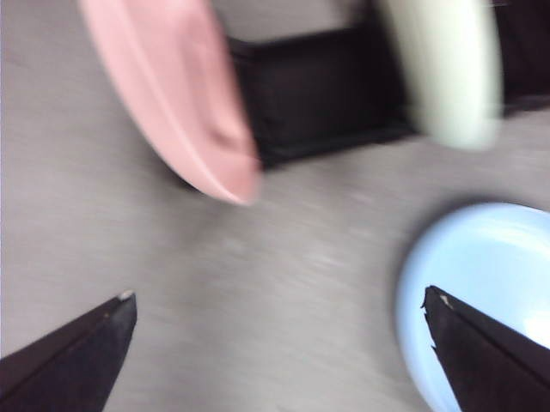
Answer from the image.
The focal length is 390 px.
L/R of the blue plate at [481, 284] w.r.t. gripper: right
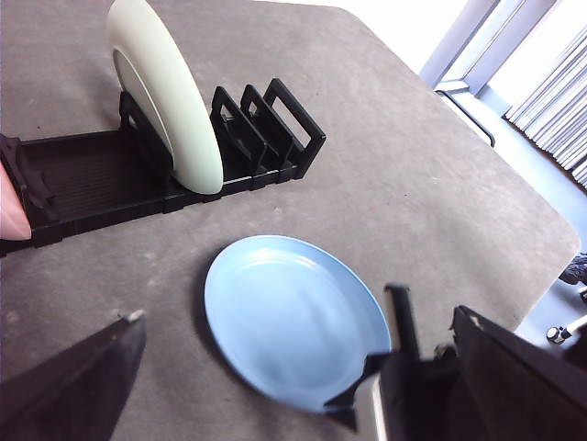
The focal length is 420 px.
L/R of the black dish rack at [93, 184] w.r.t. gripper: left
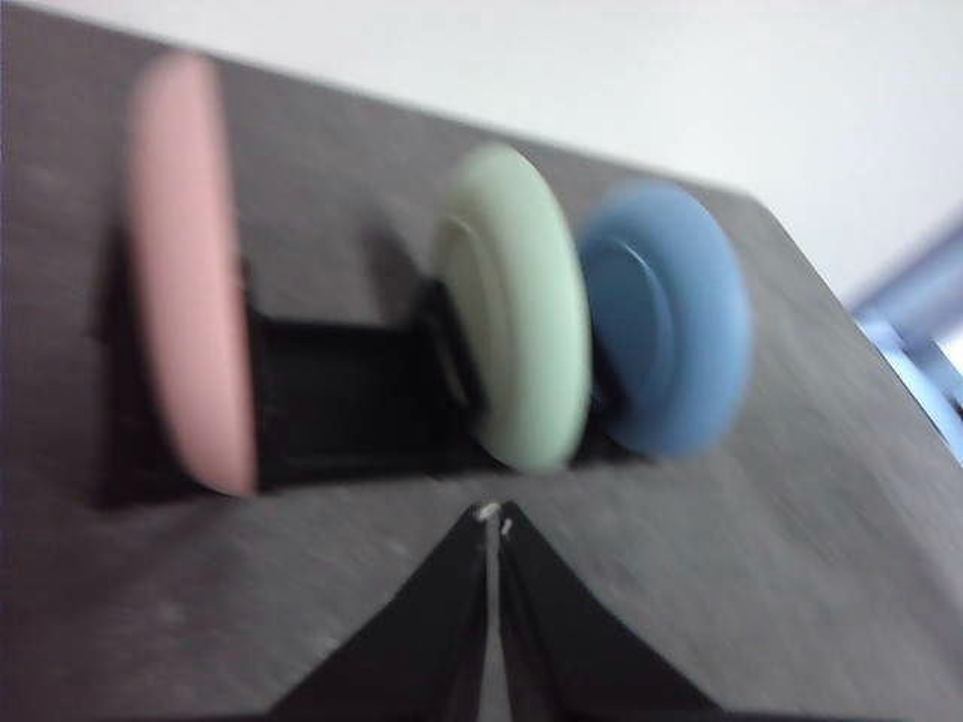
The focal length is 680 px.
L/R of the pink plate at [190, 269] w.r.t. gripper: left
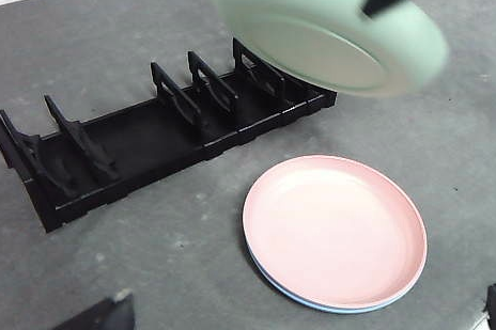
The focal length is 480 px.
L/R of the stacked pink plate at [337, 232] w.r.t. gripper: right
